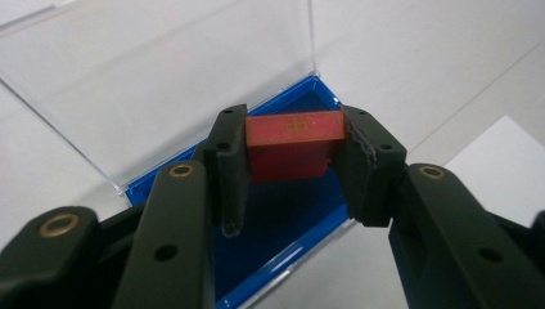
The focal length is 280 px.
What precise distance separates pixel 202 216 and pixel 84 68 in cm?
19.1

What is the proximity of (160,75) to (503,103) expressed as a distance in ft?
0.800

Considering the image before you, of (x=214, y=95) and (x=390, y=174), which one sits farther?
(x=214, y=95)

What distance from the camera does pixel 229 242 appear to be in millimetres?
141

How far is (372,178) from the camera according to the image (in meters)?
0.083

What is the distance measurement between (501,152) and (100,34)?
293mm

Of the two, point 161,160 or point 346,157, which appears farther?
point 161,160

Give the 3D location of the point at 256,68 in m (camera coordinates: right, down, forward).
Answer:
(-0.012, -0.062, 0.200)

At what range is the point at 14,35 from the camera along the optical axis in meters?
0.201

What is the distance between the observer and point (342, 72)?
0.202 metres

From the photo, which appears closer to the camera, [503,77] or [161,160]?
[161,160]

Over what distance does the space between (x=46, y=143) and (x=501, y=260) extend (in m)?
0.220

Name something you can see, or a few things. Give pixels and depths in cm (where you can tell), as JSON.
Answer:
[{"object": "blue box", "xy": [283, 218], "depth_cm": 14.7}, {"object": "red block", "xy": [292, 146], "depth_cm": 10.3}, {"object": "clear lid", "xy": [160, 71]}]

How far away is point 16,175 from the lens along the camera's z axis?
0.535ft

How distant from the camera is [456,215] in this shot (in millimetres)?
62

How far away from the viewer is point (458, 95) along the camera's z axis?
0.198 m

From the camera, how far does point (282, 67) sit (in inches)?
7.94

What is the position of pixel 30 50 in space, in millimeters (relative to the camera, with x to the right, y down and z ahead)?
(-172, -74, 197)
